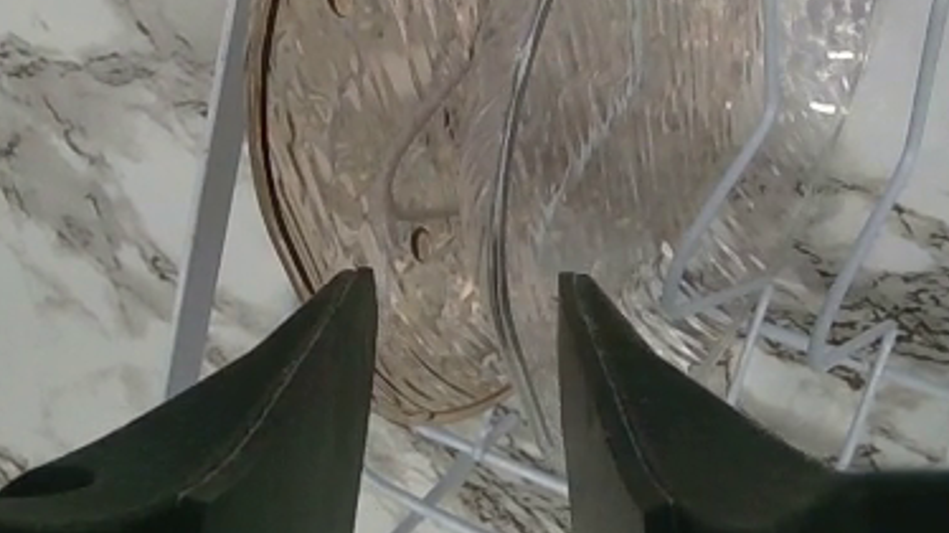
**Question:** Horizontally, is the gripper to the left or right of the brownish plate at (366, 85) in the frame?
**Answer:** Right.

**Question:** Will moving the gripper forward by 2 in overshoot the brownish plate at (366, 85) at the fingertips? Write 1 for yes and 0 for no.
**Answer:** 1

